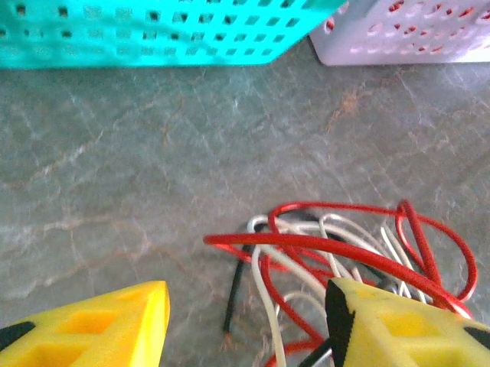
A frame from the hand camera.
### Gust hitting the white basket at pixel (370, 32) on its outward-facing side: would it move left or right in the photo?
left

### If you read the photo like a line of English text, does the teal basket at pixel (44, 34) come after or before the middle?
before

